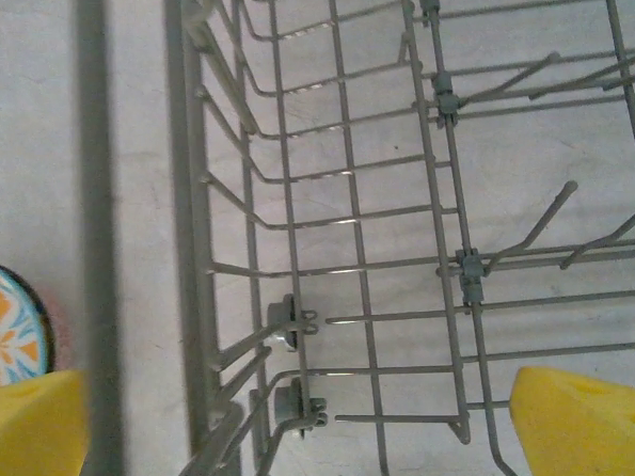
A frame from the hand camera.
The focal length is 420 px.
<question>What's the straight-line gap from fingertip to the orange-teal bowl at pixel x=1, y=328? A rough figure will do.</question>
<answer>roughly 27 cm</answer>
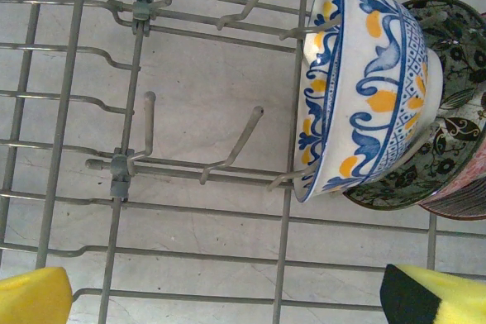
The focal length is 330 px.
<question>What's the straight-line gap from fingertip to the blue-and-orange bowl at pixel x=365, y=85? A rough figure will do.</question>
<answer>roughly 9 cm</answer>
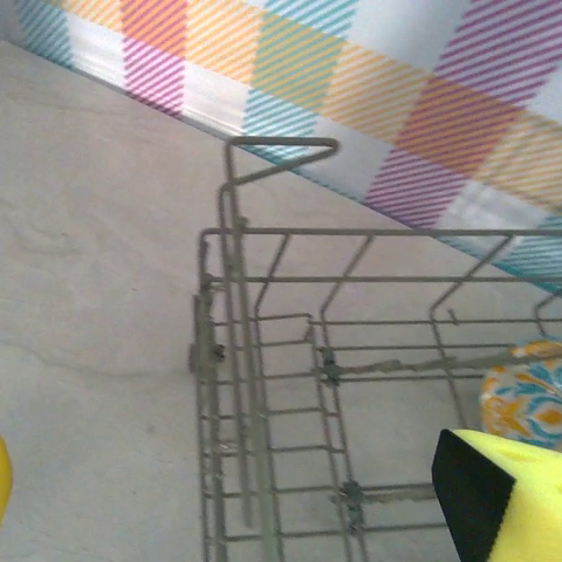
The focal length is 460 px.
<question>What's the straight-line gap from fingertip to the orange-teal bowl at pixel x=537, y=398? A rough figure will do.</question>
<answer>roughly 41 cm</answer>
